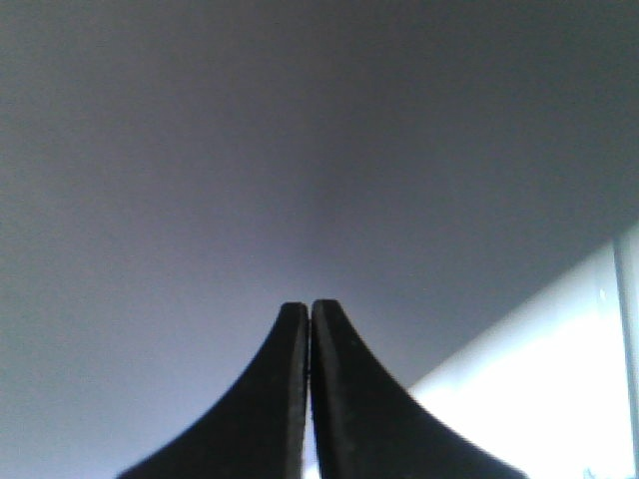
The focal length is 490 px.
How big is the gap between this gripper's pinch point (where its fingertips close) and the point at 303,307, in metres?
0.010

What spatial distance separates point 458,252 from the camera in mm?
159

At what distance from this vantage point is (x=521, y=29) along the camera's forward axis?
5.06 inches

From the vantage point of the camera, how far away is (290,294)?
0.167 metres

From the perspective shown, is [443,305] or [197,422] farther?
[443,305]

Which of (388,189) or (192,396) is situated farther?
(192,396)

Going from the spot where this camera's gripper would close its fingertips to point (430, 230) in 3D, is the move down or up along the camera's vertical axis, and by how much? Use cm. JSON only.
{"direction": "up", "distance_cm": 2.6}

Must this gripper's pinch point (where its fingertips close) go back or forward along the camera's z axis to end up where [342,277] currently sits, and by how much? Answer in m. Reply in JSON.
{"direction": "forward", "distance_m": 0.043}

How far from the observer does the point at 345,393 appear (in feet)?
0.258

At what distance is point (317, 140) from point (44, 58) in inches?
2.96

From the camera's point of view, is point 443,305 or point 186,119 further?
point 443,305

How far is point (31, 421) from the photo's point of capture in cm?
18.6

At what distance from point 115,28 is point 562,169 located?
5.13 inches

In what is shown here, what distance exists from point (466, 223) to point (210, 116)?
84 mm

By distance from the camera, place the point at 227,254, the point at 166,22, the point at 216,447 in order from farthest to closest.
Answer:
the point at 227,254, the point at 166,22, the point at 216,447

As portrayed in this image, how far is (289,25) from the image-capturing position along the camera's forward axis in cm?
12.7

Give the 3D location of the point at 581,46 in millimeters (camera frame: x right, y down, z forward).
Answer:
(72, -45, 131)

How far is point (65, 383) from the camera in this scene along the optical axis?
0.179 meters

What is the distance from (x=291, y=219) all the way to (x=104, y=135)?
5.9 centimetres

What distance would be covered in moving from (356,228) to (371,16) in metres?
0.062

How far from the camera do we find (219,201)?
0.491ft

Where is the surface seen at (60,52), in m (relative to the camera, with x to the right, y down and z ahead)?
(-0.065, -0.043, 0.128)

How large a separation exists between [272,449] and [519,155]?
115 millimetres

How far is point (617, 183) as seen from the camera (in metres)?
0.149

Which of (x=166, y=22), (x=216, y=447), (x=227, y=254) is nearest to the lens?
(x=216, y=447)

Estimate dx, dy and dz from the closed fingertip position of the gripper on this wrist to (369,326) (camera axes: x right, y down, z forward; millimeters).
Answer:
(22, 10, 62)

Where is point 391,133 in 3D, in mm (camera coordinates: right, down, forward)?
(23, -24, 141)
